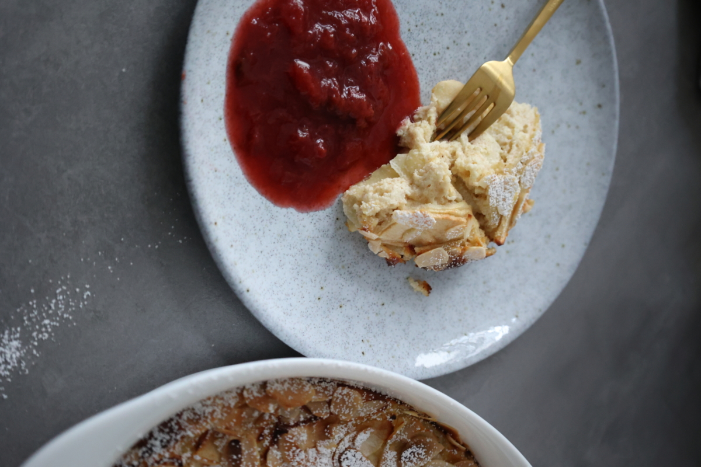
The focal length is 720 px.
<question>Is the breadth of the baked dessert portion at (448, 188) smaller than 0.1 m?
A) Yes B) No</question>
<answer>A)</answer>
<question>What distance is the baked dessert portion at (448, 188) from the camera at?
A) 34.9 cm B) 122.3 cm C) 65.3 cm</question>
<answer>A)</answer>
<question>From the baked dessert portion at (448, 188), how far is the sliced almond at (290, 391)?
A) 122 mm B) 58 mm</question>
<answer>A)</answer>
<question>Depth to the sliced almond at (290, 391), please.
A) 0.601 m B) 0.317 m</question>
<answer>B)</answer>
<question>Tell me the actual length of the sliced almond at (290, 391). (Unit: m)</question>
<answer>0.021 m</answer>
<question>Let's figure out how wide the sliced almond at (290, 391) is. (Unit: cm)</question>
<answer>1.3 cm</answer>
